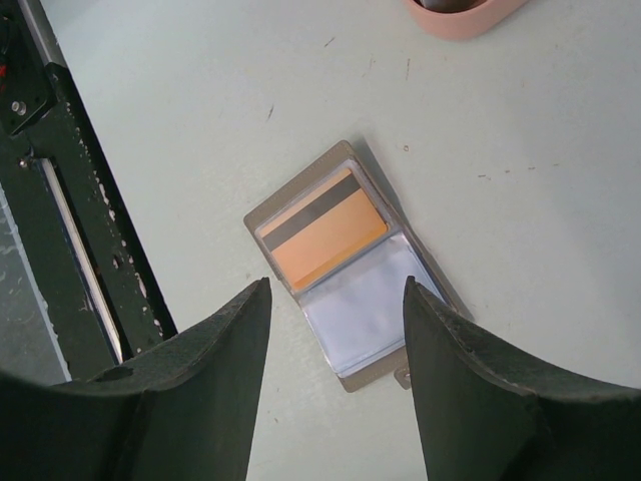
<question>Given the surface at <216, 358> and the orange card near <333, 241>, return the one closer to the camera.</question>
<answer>The surface at <216, 358></answer>
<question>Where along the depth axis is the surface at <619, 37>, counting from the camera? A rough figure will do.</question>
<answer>26 cm</answer>
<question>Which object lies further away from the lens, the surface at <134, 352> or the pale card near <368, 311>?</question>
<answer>The surface at <134, 352></answer>
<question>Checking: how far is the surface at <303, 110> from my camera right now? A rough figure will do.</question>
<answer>34 cm</answer>
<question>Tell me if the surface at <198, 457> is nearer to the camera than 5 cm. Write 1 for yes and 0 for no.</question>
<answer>0</answer>
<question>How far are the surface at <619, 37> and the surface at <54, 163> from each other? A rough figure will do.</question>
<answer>49 cm</answer>
